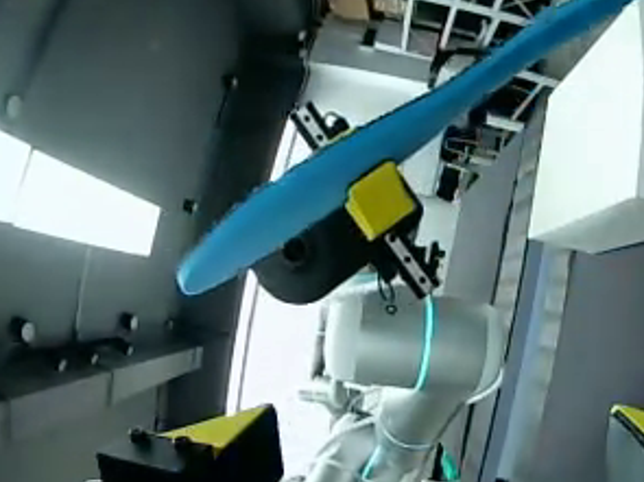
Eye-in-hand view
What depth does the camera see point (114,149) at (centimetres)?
Around 335 centimetres.

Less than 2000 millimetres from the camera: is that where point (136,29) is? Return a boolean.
False

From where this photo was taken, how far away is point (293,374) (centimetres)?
Close to 496 centimetres.

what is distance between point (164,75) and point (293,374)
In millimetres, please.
Looks like 3321 millimetres.

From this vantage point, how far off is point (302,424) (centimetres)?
Close to 484 centimetres.

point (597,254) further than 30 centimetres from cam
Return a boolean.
True

